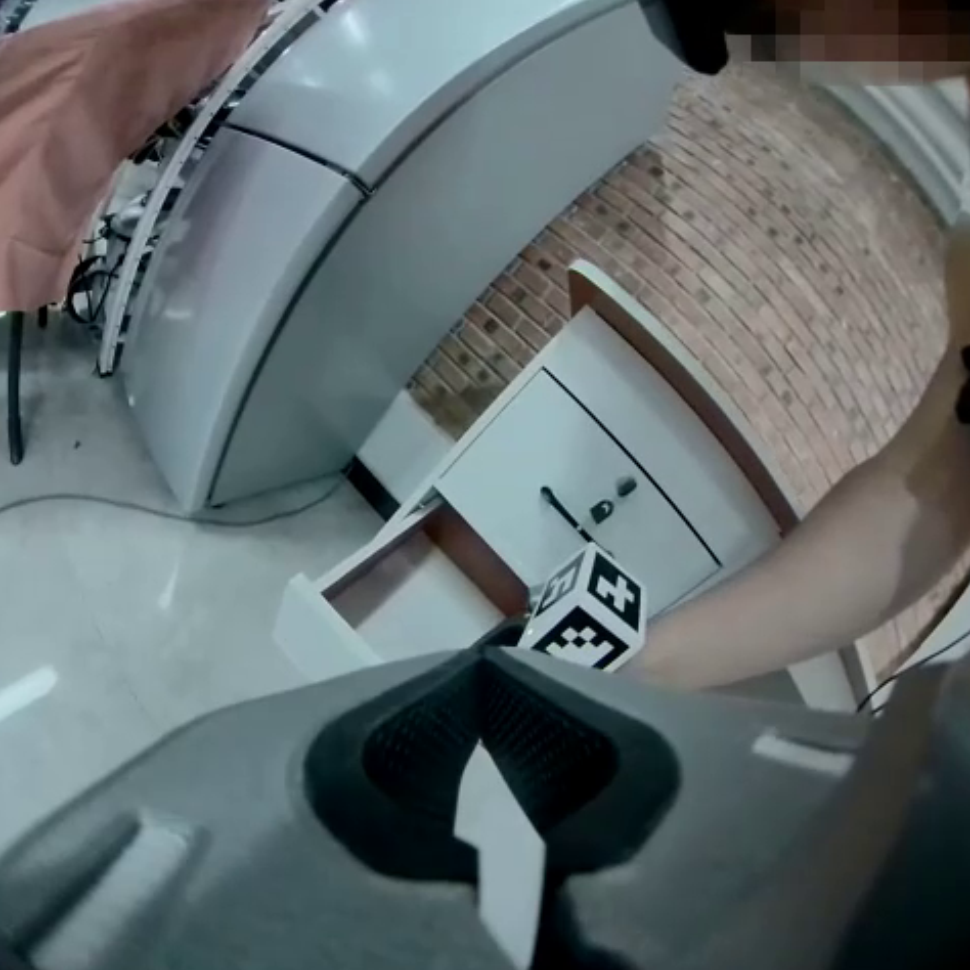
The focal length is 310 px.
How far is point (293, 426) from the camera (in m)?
0.61
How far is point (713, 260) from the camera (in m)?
0.61
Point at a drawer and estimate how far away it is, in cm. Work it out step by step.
Pixel: (543, 441)
Opposite edges: (518, 575), (636, 462)
Apparent size = sqrt((636 - 518)^2 + (575 - 462)^2) = 163 px
True size ≈ 19.3 cm
Depth = focal length * true size / apparent size = 310 * 19.3 / 163 = 36.7 cm
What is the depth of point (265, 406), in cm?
48.7
